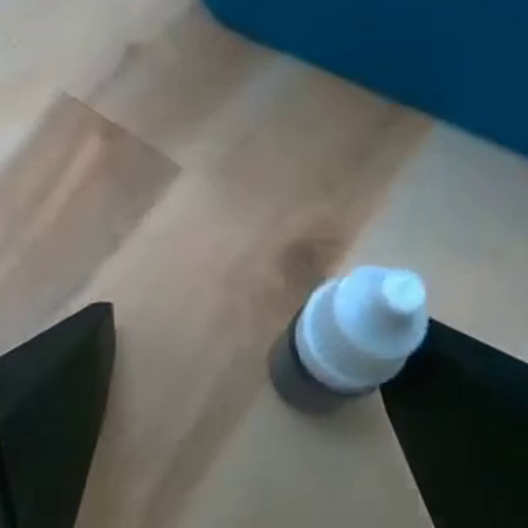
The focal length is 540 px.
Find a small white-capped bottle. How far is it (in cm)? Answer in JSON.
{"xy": [360, 330], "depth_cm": 8.7}
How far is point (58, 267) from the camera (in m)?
0.123
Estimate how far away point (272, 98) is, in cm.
15.0
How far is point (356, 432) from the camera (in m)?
0.111
